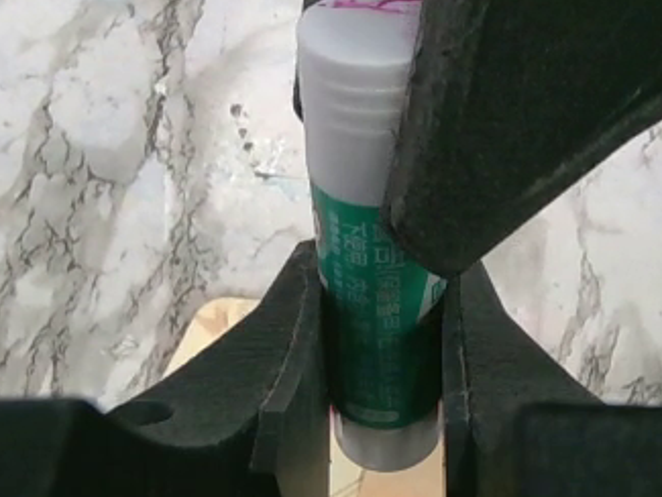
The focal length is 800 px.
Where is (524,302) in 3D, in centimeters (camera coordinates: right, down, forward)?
(9.7, 2.7, 39.7)

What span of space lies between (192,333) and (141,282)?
36 millimetres

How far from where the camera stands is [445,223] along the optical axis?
9.2cm

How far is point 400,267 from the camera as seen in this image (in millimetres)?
107

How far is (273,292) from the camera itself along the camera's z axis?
11.7 centimetres

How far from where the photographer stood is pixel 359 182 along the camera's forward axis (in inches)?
3.86

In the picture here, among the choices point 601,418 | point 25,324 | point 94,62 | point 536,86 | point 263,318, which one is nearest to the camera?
point 601,418

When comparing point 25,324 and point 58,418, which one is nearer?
point 58,418

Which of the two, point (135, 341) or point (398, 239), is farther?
point (135, 341)

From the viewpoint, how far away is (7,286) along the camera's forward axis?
0.367m

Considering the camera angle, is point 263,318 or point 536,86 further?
point 263,318

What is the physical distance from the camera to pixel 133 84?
393 mm

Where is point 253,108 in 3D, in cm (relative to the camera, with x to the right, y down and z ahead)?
(-3.8, -7.0, 39.8)

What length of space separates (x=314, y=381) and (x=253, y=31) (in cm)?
34.6

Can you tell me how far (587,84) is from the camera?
0.286 feet

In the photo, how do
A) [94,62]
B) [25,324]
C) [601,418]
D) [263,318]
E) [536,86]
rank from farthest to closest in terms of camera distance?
[94,62]
[25,324]
[263,318]
[536,86]
[601,418]

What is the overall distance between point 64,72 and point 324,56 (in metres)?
0.331

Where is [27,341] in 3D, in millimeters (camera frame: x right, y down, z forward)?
(-128, 38, 364)

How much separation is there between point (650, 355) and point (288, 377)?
1.168 feet

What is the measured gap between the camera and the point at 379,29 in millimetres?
92

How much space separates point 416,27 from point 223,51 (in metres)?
0.327

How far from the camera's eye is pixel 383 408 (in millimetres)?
124
